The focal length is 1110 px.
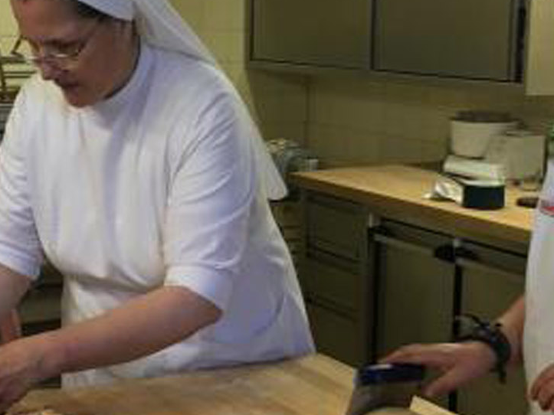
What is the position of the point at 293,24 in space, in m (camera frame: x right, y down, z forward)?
(0.07, -0.77, 4.64)

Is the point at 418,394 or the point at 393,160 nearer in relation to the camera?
the point at 418,394

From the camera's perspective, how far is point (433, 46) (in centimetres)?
387

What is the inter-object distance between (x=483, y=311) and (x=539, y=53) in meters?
0.84

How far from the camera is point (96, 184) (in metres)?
1.71

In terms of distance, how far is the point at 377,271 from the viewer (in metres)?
3.80

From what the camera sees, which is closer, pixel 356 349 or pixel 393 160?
pixel 356 349

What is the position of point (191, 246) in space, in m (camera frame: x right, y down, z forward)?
(-0.12, 0.06, 1.60)

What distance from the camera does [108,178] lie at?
5.61 feet

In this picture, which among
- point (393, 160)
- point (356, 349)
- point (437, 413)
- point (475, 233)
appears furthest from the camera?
point (393, 160)

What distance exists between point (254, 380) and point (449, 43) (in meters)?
2.36

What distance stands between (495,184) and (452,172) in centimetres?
45

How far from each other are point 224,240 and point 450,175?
245 cm

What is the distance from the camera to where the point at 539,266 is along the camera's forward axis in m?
1.61

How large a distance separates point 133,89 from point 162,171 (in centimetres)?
14

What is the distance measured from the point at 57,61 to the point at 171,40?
203mm

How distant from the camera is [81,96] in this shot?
1.69 meters

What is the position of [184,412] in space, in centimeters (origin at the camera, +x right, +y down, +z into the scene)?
(-13, 28, 155)

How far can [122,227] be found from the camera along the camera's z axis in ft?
5.58

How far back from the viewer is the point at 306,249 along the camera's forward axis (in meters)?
4.18

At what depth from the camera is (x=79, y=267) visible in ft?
5.74

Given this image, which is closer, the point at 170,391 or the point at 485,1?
the point at 170,391

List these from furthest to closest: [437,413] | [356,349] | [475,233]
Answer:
1. [356,349]
2. [475,233]
3. [437,413]
